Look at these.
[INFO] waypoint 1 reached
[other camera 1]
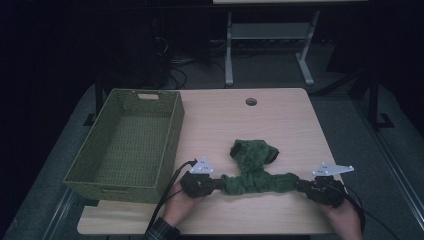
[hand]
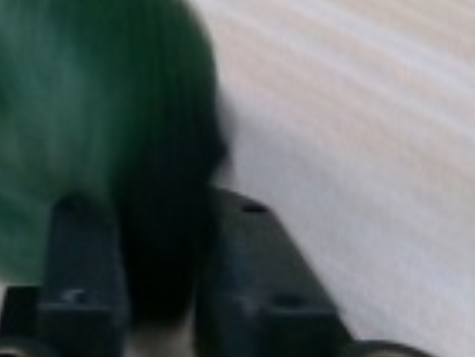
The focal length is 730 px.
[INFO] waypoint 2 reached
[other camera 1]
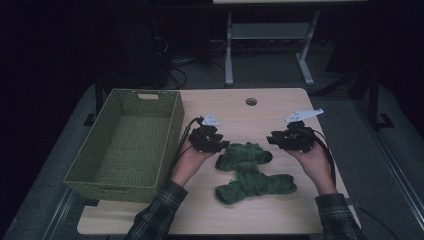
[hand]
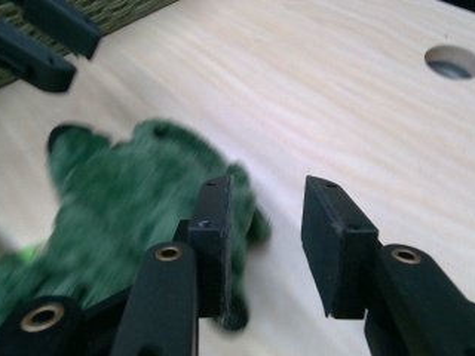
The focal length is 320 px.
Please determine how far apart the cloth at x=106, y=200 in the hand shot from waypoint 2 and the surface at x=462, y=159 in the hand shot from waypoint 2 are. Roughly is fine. 246 mm
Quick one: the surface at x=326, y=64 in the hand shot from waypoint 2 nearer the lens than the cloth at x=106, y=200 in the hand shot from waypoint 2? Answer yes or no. no
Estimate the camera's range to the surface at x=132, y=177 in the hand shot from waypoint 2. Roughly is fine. 171 mm
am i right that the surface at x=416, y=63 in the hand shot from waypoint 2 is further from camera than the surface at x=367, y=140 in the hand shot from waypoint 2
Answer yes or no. yes
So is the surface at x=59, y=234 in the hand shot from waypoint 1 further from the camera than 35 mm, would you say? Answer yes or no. yes
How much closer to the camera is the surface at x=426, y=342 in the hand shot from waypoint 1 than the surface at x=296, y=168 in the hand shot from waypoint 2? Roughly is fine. 114 mm
